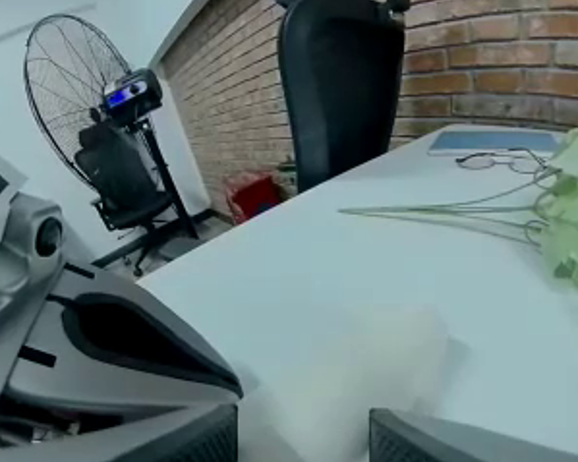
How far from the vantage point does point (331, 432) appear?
0.413 ft

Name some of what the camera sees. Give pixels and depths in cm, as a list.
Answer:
- case (352, 366): 15.8 cm

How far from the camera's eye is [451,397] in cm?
12.2

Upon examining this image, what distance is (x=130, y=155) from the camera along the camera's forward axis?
2.220 metres

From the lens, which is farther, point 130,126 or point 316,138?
point 130,126

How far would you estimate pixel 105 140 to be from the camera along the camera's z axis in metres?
2.145

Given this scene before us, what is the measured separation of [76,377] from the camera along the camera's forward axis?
87 millimetres

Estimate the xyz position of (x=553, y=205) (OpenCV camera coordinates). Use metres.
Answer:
(0.175, -0.022, 0.155)

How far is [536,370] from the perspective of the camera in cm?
11.5

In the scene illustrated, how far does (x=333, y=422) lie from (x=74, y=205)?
9.400 ft

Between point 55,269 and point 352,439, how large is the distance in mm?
168

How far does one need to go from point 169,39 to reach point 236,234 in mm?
1912

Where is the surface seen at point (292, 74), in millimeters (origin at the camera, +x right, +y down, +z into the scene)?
(4, -203, 363)

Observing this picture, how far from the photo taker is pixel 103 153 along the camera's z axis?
213.5cm

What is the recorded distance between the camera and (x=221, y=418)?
0.297 feet

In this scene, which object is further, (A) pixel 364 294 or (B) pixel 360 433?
(A) pixel 364 294

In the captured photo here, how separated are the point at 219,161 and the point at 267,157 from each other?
0.713 meters
